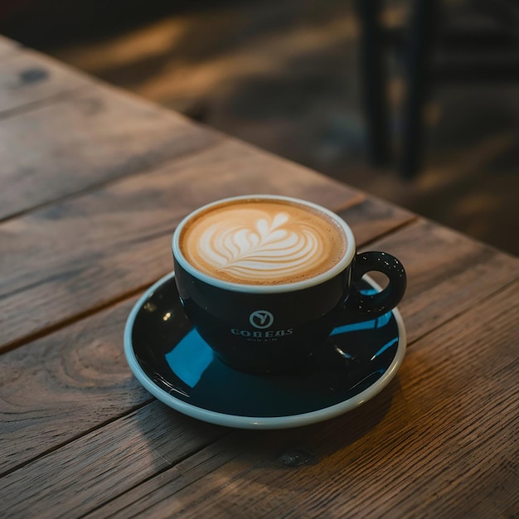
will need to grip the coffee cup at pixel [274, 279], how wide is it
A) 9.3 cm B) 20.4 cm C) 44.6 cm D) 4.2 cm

A

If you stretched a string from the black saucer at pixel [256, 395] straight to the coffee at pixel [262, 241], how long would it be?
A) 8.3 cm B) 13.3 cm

A

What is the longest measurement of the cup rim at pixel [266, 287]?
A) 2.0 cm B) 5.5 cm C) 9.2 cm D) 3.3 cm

C

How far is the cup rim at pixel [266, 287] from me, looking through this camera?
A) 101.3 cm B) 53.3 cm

B

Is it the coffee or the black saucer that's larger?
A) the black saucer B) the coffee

A

